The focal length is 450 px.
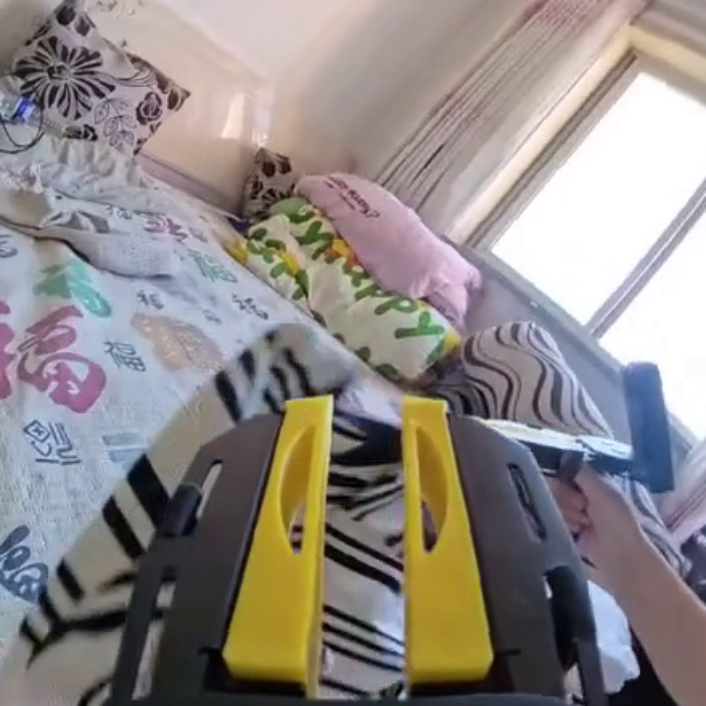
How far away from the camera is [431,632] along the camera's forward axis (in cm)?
6.1

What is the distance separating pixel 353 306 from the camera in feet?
5.695

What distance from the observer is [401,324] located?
5.576 ft

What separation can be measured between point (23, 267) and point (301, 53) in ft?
6.541

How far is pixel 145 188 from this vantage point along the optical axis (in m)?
1.404

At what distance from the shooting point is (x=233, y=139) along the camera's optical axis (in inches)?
84.95

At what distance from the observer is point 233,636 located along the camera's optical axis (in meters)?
0.061

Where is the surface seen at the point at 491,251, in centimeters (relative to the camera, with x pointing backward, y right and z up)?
(-243.4, 76.9, 57.4)

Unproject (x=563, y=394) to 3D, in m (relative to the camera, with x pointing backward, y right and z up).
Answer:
(-1.497, 0.748, -0.140)

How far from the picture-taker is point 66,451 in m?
0.488

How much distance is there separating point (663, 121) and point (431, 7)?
148.3 cm

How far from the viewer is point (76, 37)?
1.224m

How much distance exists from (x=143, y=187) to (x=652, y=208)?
7.721 feet

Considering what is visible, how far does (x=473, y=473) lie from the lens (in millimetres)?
92

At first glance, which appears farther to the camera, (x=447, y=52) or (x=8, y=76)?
(x=447, y=52)

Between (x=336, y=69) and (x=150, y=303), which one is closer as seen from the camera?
(x=150, y=303)

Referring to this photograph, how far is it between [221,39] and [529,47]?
1654 millimetres

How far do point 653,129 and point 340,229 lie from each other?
6.212 ft

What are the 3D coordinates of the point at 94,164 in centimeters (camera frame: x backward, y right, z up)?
(-128.7, -84.8, 63.0)

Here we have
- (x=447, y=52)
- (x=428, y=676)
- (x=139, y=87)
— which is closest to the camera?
(x=428, y=676)

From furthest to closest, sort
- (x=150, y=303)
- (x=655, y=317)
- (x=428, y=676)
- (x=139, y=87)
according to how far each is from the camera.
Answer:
1. (x=655, y=317)
2. (x=139, y=87)
3. (x=150, y=303)
4. (x=428, y=676)

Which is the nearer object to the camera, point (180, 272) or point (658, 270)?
point (180, 272)

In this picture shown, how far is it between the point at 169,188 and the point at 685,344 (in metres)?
2.472
